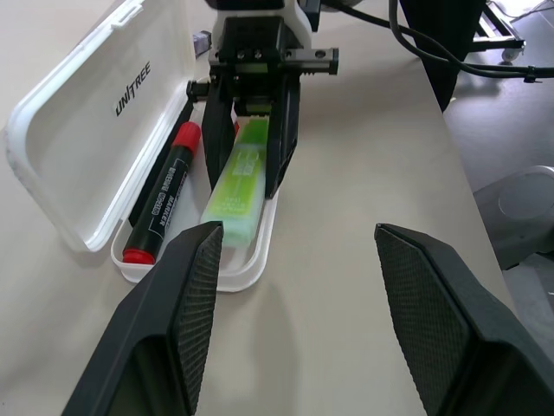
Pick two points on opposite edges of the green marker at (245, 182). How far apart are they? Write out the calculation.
Physical size ~ 2.4 cm
Opposite edges: (221, 176), (265, 187)
Apparent size = sqrt((265 - 221)**2 + (187 - 176)**2) = 45 px
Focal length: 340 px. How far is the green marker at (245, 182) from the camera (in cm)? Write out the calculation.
Depth = focal length * physical size / apparent size = 340 * 2.4 / 45 = 18.1 cm
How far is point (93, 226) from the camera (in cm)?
16.8
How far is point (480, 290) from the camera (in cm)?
6.5
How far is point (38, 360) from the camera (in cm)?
16.5
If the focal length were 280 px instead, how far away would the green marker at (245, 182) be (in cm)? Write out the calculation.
Depth = focal length * physical size / apparent size = 280 * 2.4 / 45 = 14.9 cm
